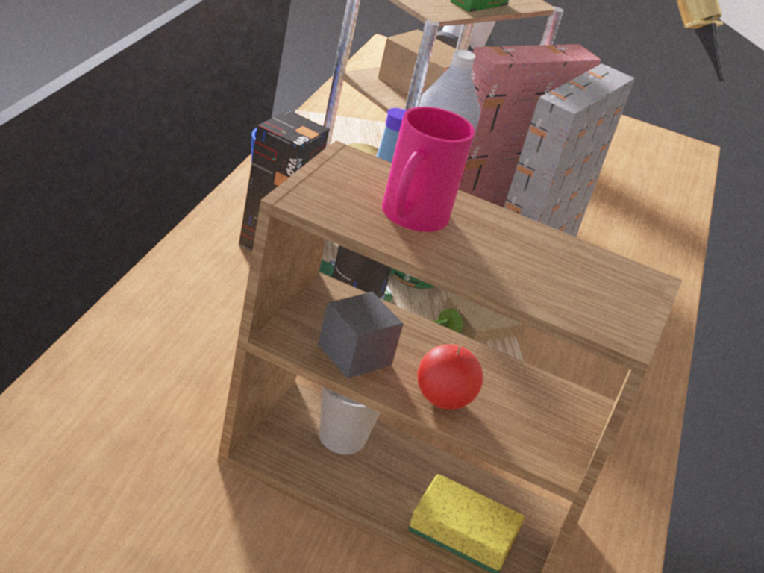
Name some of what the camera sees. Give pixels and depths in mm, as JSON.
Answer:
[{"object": "mug", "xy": [427, 168], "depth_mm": 990}, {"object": "sponge", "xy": [466, 524], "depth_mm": 1147}]

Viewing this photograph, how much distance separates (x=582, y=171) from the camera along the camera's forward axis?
5.223 ft

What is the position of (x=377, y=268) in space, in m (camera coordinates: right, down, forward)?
(-0.006, -0.023, 1.417)

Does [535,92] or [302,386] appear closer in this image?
[302,386]

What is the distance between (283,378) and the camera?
4.177ft

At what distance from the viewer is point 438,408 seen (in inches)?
42.59

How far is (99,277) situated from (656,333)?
1187 millimetres

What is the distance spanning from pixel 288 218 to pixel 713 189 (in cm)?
126.5

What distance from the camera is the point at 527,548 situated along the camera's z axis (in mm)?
1180

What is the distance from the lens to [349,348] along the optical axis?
3.530 ft

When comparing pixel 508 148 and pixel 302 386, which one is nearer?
pixel 302 386

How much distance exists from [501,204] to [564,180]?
182mm

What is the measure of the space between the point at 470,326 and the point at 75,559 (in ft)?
2.084

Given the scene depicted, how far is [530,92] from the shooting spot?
159.0 cm

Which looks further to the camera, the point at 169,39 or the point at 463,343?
the point at 169,39

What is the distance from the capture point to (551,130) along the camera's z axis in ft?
4.799

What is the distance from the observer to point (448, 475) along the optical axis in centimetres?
124.8

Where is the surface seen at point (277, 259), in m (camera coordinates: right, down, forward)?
(-0.105, -0.027, 1.085)
